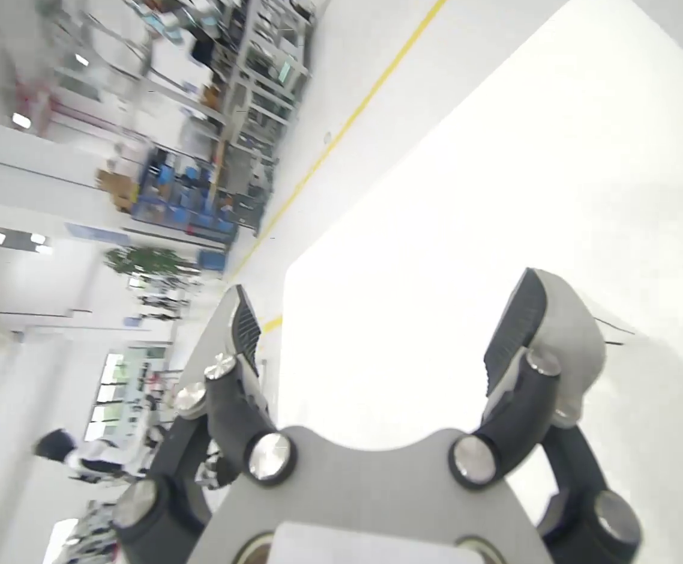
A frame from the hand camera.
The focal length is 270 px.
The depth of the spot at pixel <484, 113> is 390 millimeters.
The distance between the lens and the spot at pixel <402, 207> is 527 millimeters.
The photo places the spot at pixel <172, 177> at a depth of 4254 millimeters.
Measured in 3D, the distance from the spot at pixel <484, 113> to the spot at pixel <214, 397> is 510 millimeters.
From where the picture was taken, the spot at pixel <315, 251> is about 852 millimeters away.
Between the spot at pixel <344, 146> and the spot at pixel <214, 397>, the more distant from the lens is the spot at pixel <344, 146>.
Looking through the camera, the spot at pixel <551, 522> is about 61 millimeters away.
